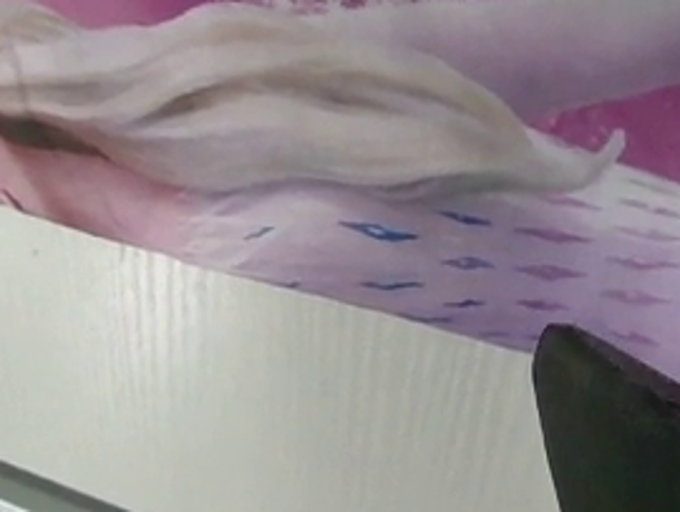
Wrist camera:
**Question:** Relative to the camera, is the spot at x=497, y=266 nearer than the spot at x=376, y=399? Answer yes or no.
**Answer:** yes

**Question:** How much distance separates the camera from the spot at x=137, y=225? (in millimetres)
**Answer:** 246 mm

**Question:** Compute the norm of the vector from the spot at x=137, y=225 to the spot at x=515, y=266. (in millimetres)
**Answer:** 93 mm

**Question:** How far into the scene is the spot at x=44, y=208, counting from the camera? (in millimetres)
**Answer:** 253 mm

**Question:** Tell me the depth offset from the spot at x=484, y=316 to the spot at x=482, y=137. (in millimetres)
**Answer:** -33 mm

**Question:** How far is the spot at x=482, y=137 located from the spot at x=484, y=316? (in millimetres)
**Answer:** 50 mm

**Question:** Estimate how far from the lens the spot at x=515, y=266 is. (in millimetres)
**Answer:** 219 mm

